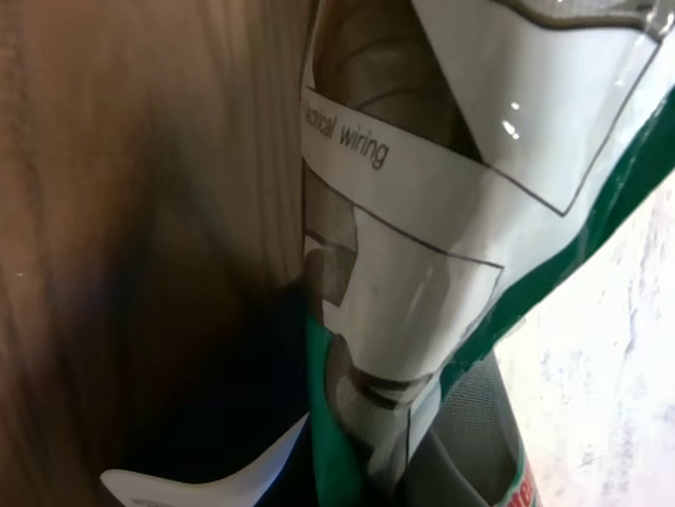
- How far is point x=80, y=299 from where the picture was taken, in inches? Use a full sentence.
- Point x=80, y=299 has a depth from the camera of 5.5 in.
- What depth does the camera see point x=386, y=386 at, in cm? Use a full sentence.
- Point x=386, y=386 is at a depth of 6.6 cm.
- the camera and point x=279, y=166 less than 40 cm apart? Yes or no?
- yes
